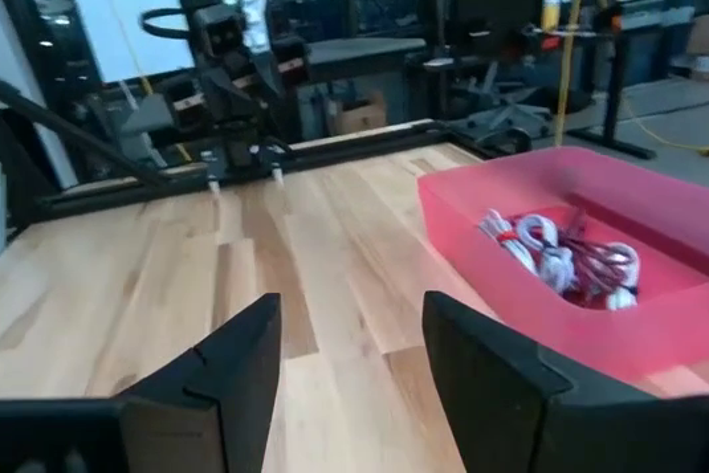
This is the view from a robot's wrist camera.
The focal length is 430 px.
How far are the tips of the gripper jaws from the pink tray located at (651, 212) (centimeters)?

41.5

